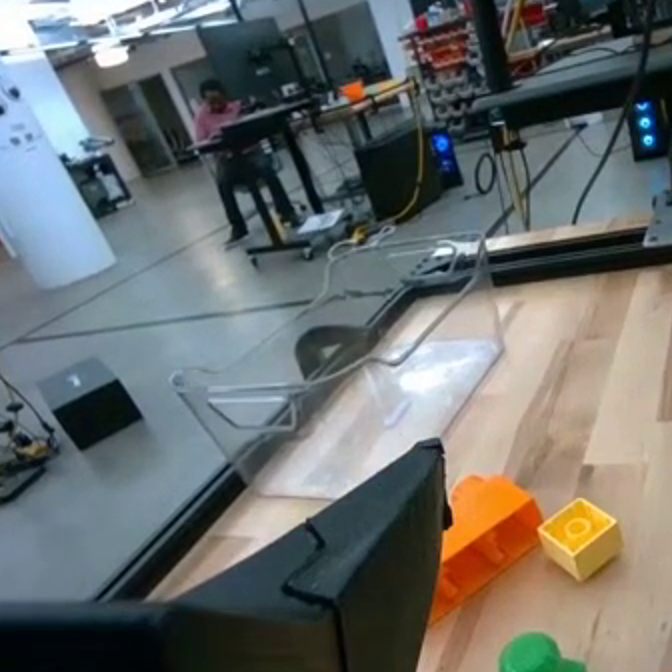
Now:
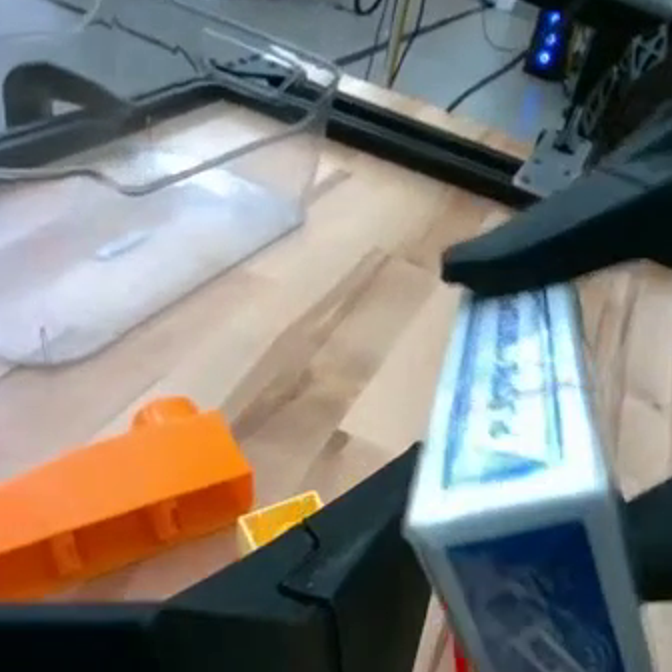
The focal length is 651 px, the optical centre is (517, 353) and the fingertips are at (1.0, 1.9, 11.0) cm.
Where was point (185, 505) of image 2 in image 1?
[501, 534]
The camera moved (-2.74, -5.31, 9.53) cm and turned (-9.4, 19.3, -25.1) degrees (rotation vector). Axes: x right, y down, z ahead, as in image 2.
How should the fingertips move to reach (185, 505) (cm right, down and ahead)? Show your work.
In image 1: (501, 534)
Lens distortion: small
Corrected for the turn = (501, 534) rotated by (9.4, -19.3, 25.1) degrees = (223, 361)
Parallax in y = 361 − 505 = -144 px
Pixels from centre = 361 − 353 = 8 px
Depth = (focal length × move down − pixels from centre × move ahead) ÷ parallax = (651 × (-5.31) − 8 × 9.53) ÷ (-144) = (-3456.81 − 76.24) ÷ (-144) = -3533.05 ÷ (-144) = 24.5 cm
Right of the camera ≈ -12.6 cm
Down from the camera ≈ 5.8 cm
Offset = (right, down, depth) − fingertips = (-12.6, 5.8, 24.5) − (1.0, 1.9, 11.0) = (-13.6, 3.9, 13.5) cm
Would closing now pinch that exact spot? no
